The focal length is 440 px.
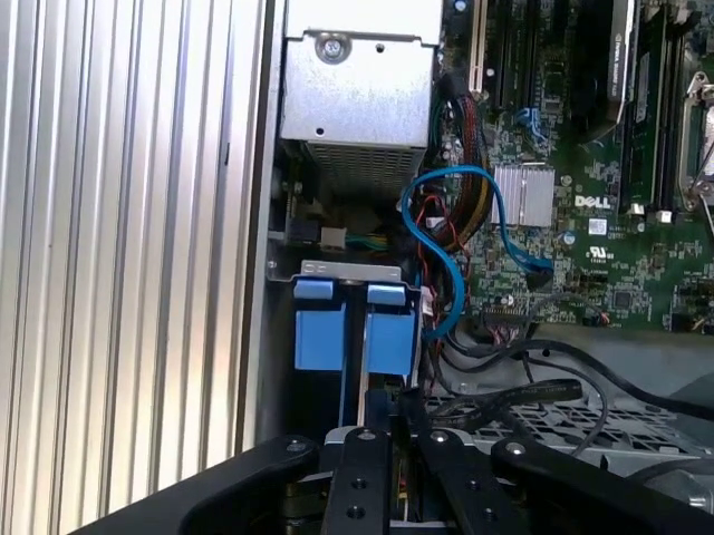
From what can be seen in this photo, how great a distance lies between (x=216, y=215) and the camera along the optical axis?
35.1 centimetres

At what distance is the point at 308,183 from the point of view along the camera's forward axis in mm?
222

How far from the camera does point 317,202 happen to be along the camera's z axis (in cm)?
23.8

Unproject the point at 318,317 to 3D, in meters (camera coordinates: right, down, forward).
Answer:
(-0.016, 0.019, 0.195)

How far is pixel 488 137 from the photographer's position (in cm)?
32.7

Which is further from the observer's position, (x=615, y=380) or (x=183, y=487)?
(x=615, y=380)

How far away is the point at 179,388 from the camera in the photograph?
34.9 centimetres

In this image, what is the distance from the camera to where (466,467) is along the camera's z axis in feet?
0.299

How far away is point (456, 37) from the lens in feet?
1.054

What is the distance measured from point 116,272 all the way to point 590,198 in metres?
0.369

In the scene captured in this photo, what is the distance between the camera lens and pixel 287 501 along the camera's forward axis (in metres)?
0.096

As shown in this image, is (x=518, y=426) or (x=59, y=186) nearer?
(x=518, y=426)

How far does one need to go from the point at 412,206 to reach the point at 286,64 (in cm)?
13.5

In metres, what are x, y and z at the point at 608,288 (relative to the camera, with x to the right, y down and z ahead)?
(0.189, 0.011, 0.328)

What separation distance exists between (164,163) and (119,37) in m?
0.109

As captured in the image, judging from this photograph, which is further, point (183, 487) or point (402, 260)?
point (402, 260)

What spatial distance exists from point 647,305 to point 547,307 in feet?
0.251
